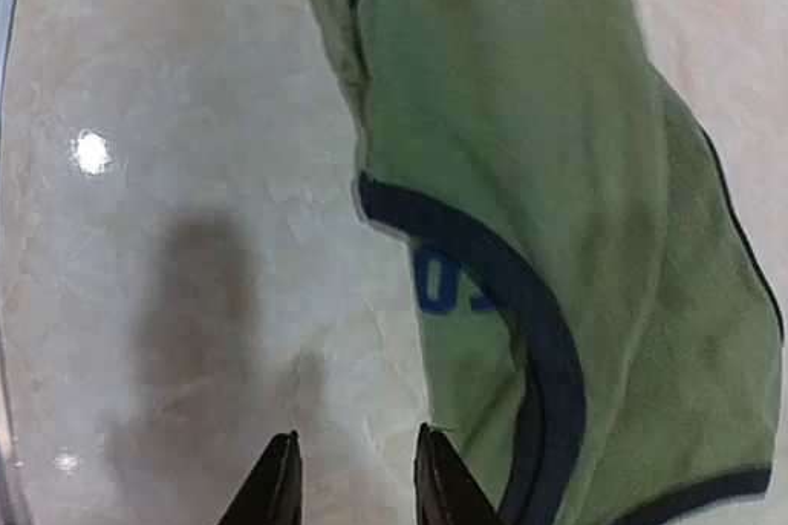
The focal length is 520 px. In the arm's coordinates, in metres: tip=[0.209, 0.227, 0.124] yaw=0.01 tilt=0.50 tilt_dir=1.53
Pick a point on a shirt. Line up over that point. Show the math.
Shirt: pixel (441, 280)
Where the gripper would land: (347, 336)
Gap right in the image: about 0.037 m
Gap up in the image: about 0.023 m
Image right, in the arm's axes = (cos(yaw), sin(yaw)) = (cos(0.01), sin(0.01)) = (1.000, 0.010)
Image up, in the arm's axes = (-sin(yaw), cos(yaw)) = (-0.010, 1.000)
Move = gap right * image right + gap up * image up = 0.037 * (1.000, 0.010) + 0.023 * (-0.010, 1.000) = (0.037, 0.023) m
Goal = tip + move = (0.209, 0.227) + (0.037, 0.023) = (0.246, 0.250) m
Length of the move = sqrt(0.037^2 + 0.023^2) = 0.044 m
Lined up already (within 0.02 m)? 0.044 >= 0.02, so no
